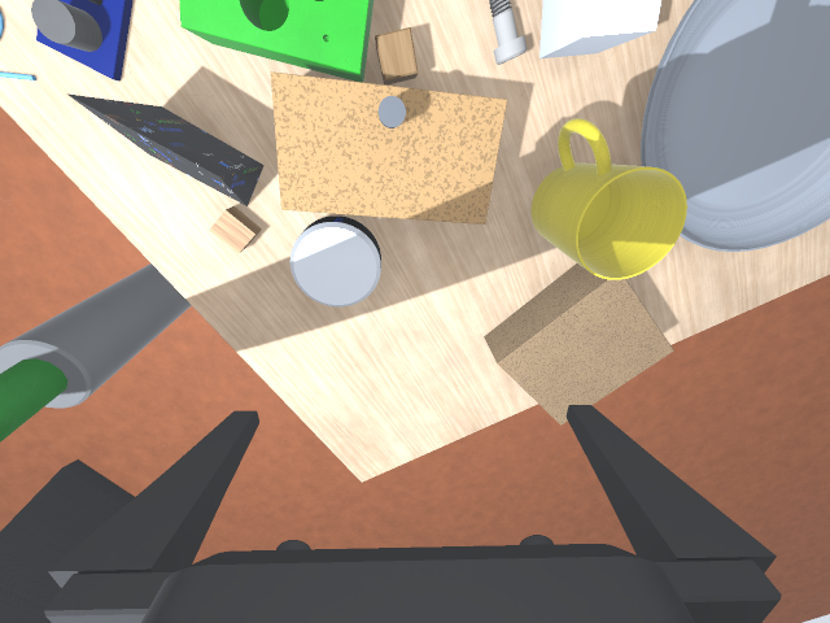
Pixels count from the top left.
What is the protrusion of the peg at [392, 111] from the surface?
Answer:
3.3 cm
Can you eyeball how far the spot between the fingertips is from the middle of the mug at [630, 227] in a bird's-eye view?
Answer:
18.1 cm
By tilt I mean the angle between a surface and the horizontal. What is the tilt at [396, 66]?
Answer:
0°
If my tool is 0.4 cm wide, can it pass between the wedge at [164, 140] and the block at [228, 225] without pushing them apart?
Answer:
Yes
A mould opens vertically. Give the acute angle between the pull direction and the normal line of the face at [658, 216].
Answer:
88°
